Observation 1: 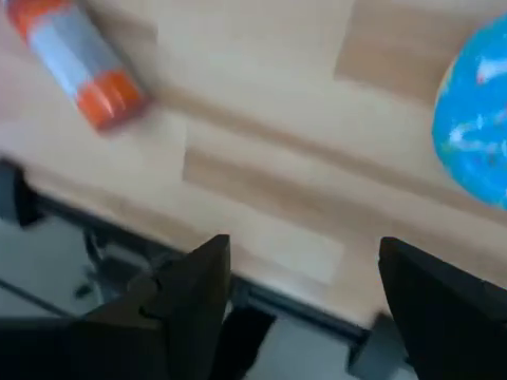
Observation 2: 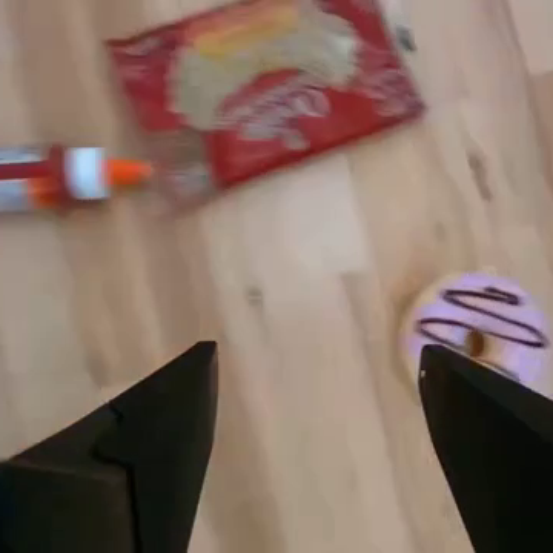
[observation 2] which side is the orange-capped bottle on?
left
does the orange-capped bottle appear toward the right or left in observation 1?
left
